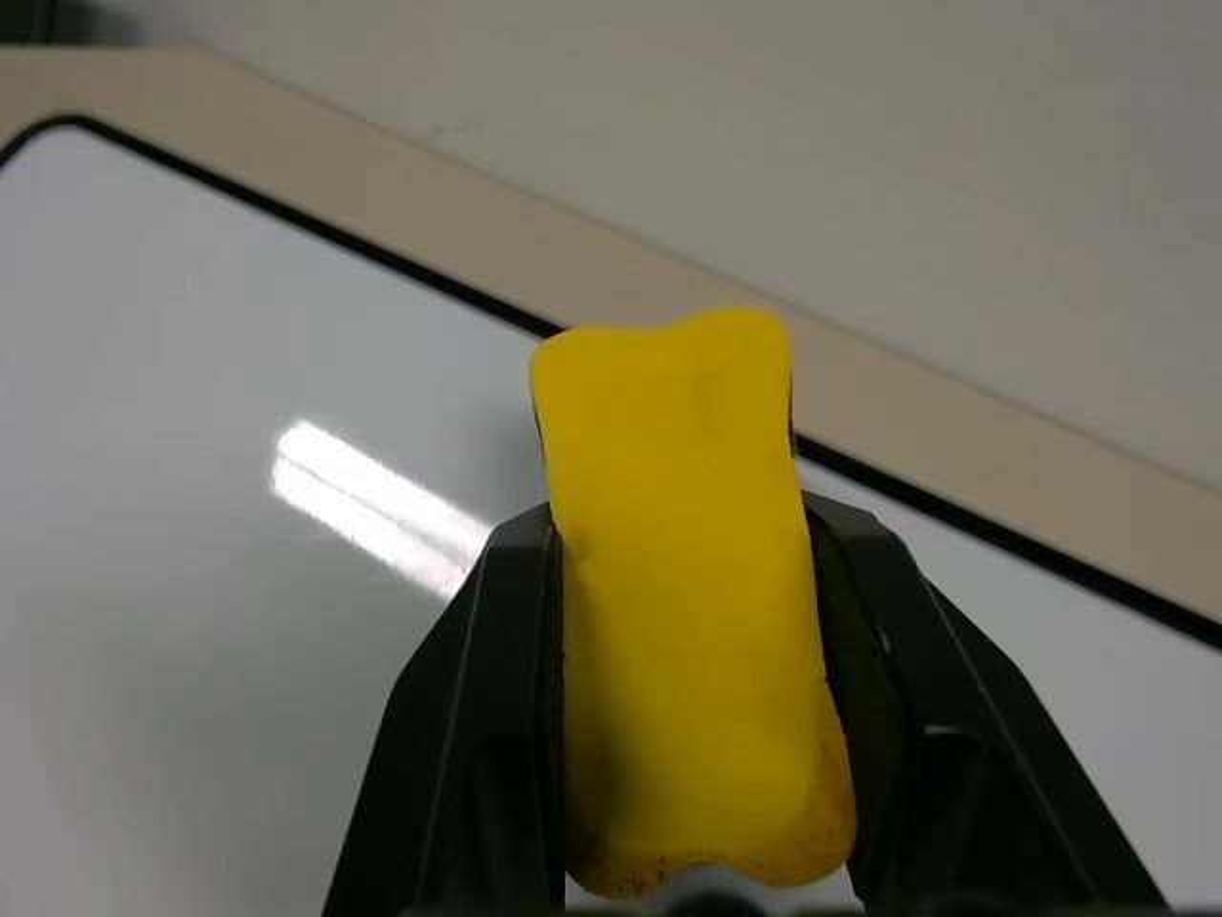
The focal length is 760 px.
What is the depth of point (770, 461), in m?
0.092
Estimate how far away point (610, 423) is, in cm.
9.7
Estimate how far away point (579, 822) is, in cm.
7.4
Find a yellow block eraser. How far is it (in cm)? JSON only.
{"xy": [688, 591], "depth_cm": 8.4}
